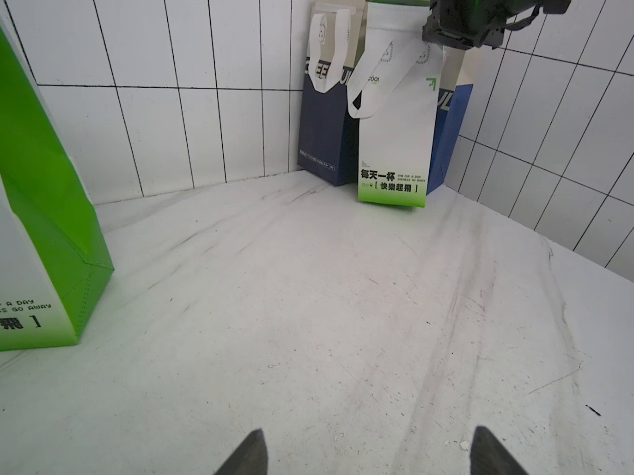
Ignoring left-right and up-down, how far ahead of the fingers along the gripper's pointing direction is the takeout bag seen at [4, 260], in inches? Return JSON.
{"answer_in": 5.2}
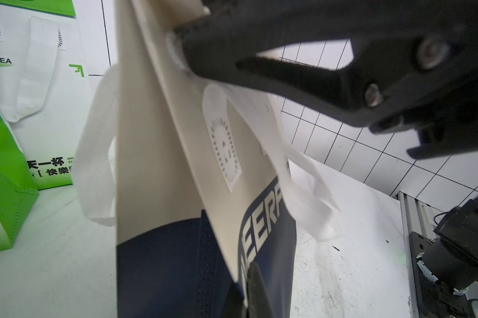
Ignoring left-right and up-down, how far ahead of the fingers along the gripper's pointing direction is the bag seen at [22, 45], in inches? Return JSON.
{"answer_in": 8.1}
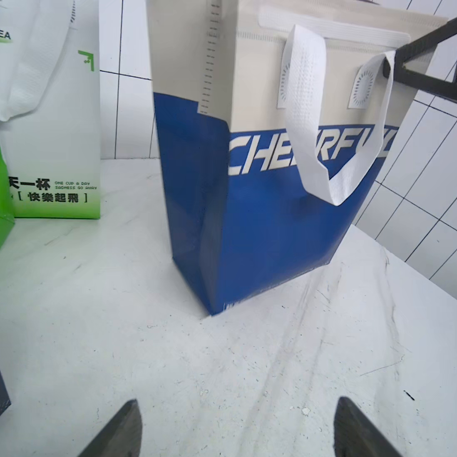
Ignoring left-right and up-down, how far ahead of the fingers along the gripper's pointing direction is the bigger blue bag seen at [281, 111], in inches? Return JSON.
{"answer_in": 6.2}
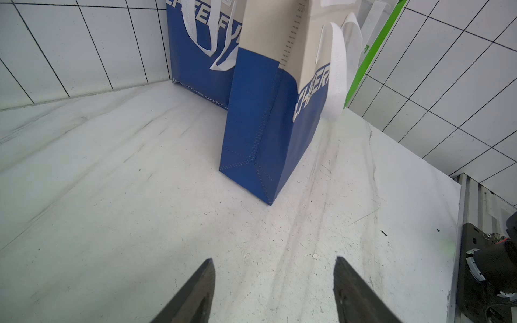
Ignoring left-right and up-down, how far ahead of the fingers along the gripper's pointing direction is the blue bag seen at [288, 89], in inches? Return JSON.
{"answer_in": 5.4}
